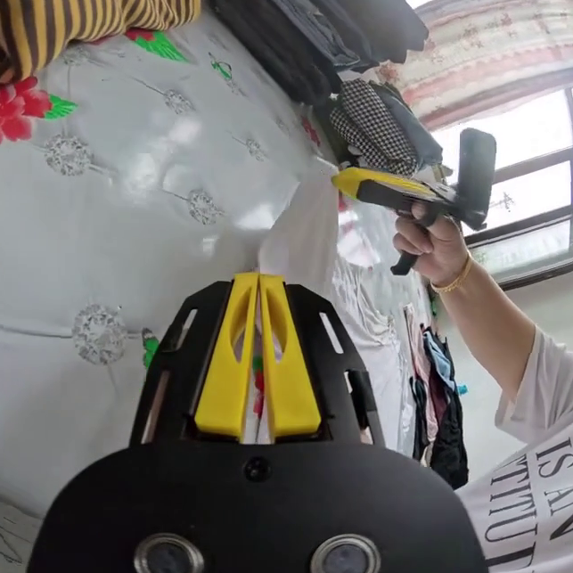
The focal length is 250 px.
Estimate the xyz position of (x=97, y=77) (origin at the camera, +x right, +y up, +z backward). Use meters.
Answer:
(-0.148, 0.168, -0.120)

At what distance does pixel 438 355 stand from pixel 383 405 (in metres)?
0.70

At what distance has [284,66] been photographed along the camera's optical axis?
15.50 inches

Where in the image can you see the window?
(546, 143)

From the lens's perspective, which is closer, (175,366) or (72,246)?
(175,366)

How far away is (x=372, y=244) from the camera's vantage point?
661 millimetres

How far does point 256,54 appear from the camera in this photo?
0.36m

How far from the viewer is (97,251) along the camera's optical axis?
0.12 m

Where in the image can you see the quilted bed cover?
(54, 196)

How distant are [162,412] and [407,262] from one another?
0.917 ft

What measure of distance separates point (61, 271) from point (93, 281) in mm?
19

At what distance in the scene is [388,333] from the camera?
0.57 m

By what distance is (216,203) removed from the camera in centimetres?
21.1

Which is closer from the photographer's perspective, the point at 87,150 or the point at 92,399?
the point at 92,399

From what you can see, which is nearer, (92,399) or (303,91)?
(92,399)

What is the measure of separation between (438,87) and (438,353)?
59.74 inches

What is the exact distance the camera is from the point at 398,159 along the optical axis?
0.53 meters

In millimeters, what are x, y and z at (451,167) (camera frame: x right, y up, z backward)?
(1372, 939, -1680)

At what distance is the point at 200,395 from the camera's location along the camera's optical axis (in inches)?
2.66
